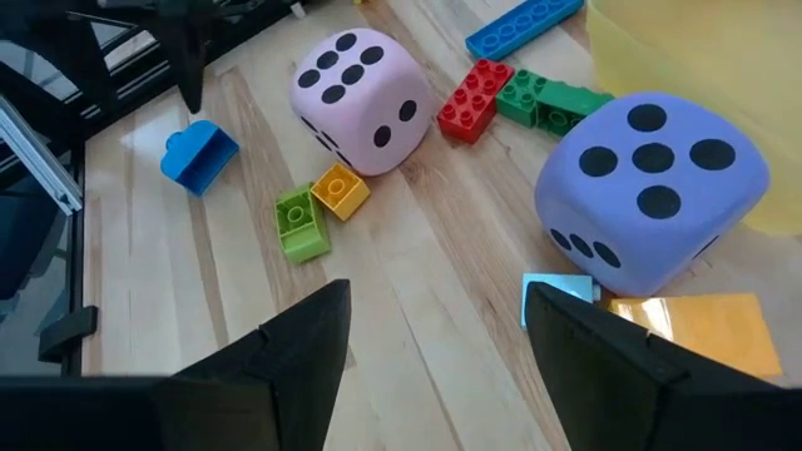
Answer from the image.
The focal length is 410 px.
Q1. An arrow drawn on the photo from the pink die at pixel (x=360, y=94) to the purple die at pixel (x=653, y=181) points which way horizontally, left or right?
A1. right

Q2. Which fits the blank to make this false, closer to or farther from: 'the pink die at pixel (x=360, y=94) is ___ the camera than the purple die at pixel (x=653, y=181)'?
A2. closer to

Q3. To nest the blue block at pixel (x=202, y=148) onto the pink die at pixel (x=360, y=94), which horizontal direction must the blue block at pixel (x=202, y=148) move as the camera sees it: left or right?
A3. right

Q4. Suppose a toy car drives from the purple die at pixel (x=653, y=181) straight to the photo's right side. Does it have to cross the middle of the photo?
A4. no

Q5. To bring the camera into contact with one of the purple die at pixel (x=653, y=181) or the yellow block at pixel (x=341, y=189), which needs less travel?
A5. the purple die

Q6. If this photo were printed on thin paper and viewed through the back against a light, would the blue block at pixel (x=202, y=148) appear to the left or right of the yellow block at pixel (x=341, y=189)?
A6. right

